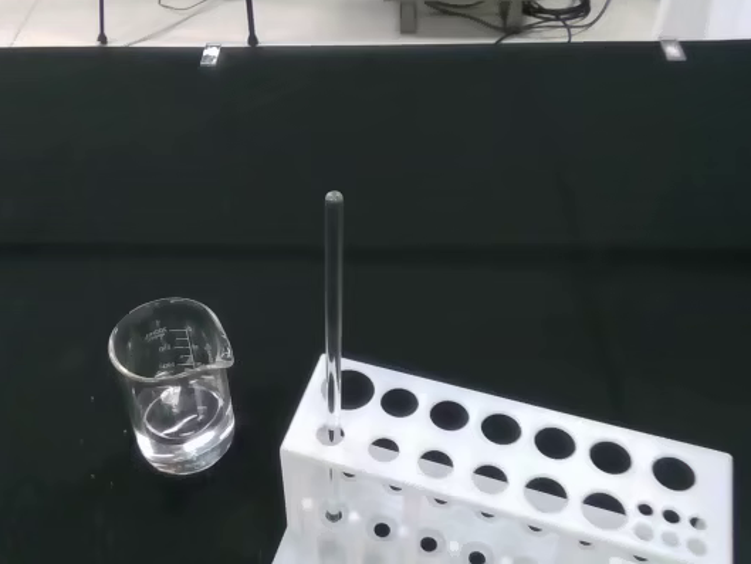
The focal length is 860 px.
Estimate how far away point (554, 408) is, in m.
0.59
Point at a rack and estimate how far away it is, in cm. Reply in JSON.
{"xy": [511, 480], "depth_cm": 45.0}
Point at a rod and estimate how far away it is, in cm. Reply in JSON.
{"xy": [332, 310], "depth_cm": 42.1}
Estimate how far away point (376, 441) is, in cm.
47.5
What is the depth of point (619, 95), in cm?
87.6
